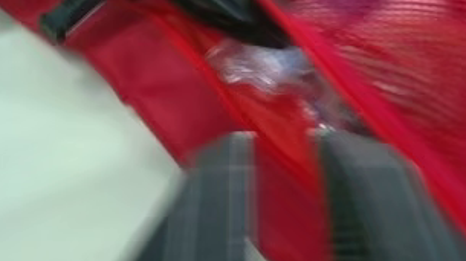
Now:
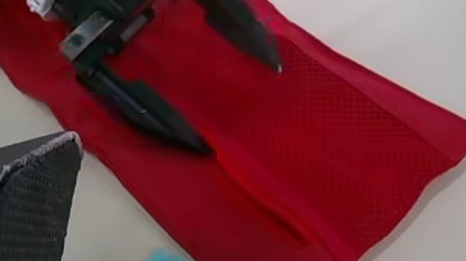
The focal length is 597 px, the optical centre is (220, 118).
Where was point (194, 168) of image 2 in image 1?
hidden
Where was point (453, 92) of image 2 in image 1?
out of view
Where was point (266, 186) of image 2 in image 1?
out of view
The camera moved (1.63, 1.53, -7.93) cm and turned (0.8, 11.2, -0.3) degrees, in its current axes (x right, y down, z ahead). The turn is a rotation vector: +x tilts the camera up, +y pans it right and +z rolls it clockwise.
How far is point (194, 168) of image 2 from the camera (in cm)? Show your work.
Same point in image 1: hidden, so can't triangulate
Depth ~ 27.9 cm
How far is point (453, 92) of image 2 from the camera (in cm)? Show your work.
Same point in image 1: out of view, so can't triangulate
Depth ~ 35.8 cm
